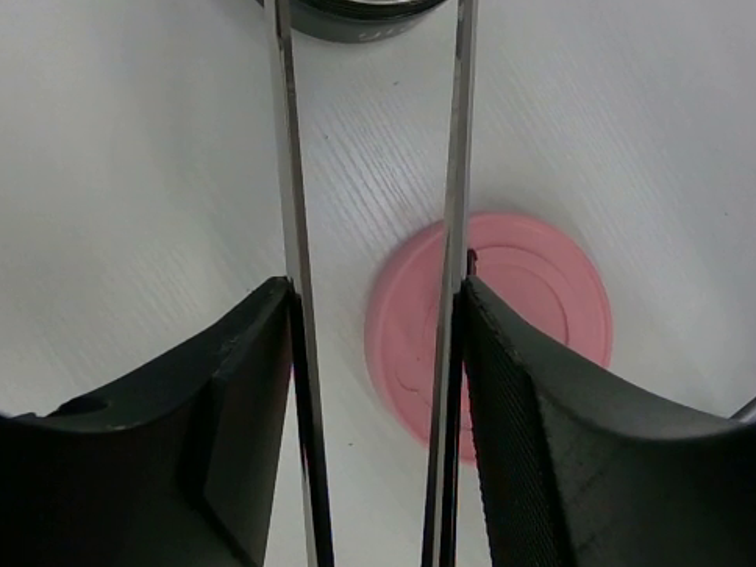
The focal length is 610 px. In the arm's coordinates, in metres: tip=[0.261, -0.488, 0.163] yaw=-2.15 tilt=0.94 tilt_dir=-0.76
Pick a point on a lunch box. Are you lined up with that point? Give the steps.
Lunch box: at (328, 13)
Going straight down, the gripper lands at: (304, 268)
Error right in the image: about 0.003 m
Error up in the image: about 0.102 m
Image right, in the arm's axes = (cos(yaw), sin(yaw)) = (cos(-2.15), sin(-2.15)) = (-0.547, -0.837)
Image up, in the arm's axes = (-sin(yaw), cos(yaw)) = (0.837, -0.547)
Move = error right * image right + error up * image up = 0.003 * (-0.547, -0.837) + 0.102 * (0.837, -0.547) = (0.084, -0.058) m
Target = tip + move = (0.261, -0.488) + (0.084, -0.058) = (0.345, -0.546) m
Distance to move = sqrt(0.084^2 + (-0.058)^2) = 0.102 m
Lined up (within 0.02 m)? 0.102 >= 0.02, so no
